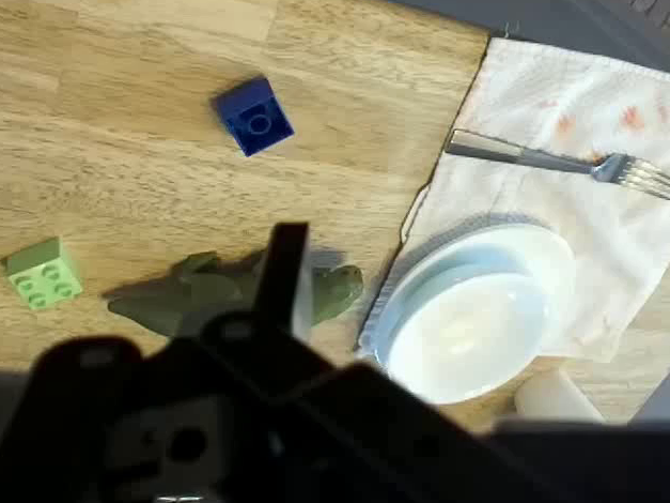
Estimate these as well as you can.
**Question:** Planning a pinch grasp: is the blue block narrower than the 0.7 inches finger gap?
**Answer:** no

